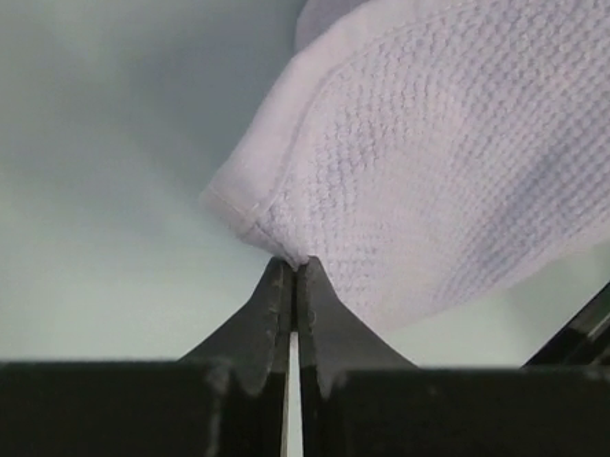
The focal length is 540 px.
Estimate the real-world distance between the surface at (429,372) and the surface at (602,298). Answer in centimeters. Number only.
49.4
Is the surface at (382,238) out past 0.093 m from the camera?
yep
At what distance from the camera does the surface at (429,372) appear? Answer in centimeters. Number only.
3.5
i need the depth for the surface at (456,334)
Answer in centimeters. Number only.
38.7
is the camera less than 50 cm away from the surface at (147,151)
yep
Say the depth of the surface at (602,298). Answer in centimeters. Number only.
46.1
